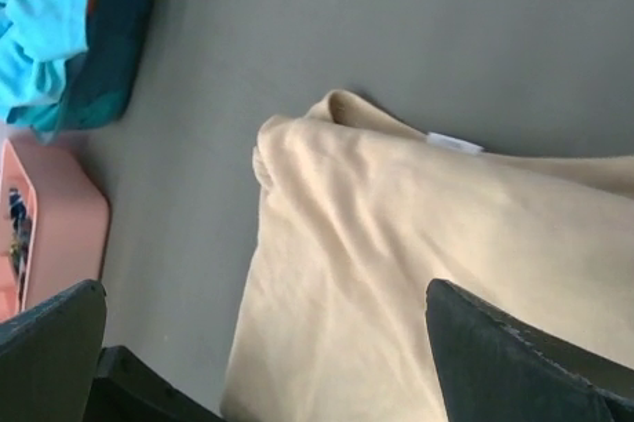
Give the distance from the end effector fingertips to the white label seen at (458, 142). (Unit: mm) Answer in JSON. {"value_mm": 135}
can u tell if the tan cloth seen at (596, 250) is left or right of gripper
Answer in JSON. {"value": "right"}
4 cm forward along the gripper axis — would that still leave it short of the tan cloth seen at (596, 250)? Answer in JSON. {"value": false}
